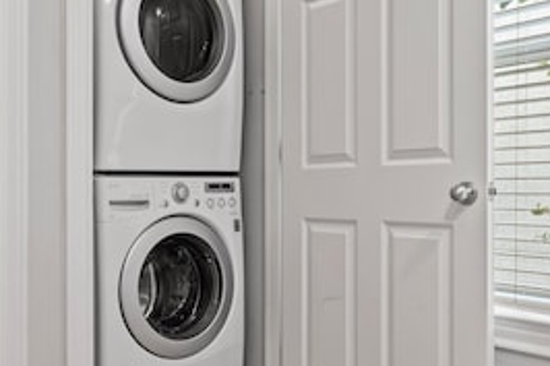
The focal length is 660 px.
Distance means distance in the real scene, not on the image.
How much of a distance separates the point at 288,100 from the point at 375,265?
2.21 ft

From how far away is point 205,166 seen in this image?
8.13 feet

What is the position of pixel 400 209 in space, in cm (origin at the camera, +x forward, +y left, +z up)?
(197, -36, -8)

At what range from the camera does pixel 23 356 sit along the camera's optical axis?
5.48 feet

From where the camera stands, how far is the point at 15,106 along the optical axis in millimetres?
1673

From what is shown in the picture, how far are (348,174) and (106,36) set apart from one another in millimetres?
921

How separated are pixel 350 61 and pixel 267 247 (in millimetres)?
732

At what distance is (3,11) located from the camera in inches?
65.4

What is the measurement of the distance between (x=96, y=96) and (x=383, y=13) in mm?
956

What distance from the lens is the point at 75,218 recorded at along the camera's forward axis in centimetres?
179

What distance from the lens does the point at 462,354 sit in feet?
5.99

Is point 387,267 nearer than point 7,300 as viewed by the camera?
No

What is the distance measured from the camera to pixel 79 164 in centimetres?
180

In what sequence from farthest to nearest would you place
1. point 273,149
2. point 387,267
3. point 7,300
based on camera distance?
1. point 273,149
2. point 387,267
3. point 7,300

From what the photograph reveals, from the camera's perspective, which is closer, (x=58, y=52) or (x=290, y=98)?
(x=58, y=52)

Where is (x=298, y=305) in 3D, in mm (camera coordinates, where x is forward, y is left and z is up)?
(2286, -77, -425)

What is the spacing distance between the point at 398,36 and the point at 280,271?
907 millimetres

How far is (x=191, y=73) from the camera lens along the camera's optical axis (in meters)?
2.49

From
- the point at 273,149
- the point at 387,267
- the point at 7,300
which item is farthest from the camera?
the point at 273,149

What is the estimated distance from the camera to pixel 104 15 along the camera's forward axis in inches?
86.0

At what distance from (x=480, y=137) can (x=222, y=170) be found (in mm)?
1061

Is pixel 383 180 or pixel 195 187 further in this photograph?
pixel 195 187

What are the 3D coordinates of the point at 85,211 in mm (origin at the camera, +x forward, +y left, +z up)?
(1809, 534, -82)
